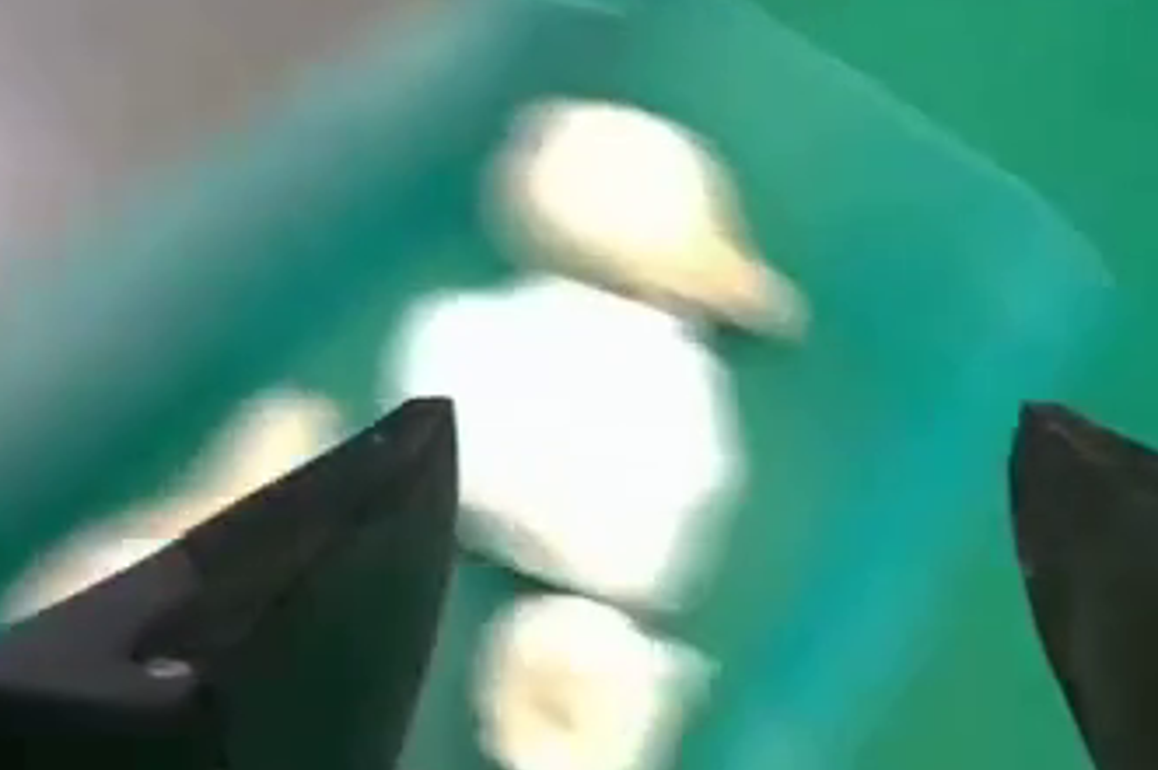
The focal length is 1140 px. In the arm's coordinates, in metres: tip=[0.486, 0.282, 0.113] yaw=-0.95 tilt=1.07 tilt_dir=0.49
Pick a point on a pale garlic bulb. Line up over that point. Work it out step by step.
Pale garlic bulb: pixel (613, 190)
Where the gripper would land: (582, 734)
Offset right in the picture: about 0.001 m
Offset up in the picture: about 0.101 m
Picture right, in the arm's axes = (cos(yaw), sin(yaw)) = (cos(-0.95), sin(-0.95)) = (0.582, -0.813)
Picture up, in the arm's axes = (-sin(yaw), cos(yaw)) = (0.813, 0.582)
Move = offset right * picture right + offset up * picture up = 0.001 * (0.582, -0.813) + 0.101 * (0.813, 0.582) = (0.083, 0.058) m
New position = tip + move = (0.486, 0.282) + (0.083, 0.058) = (0.569, 0.340) m
Length of the move = sqrt(0.083^2 + 0.058^2) = 0.101 m
Lined up already (within 0.02 m)? 0.101 >= 0.02, so no
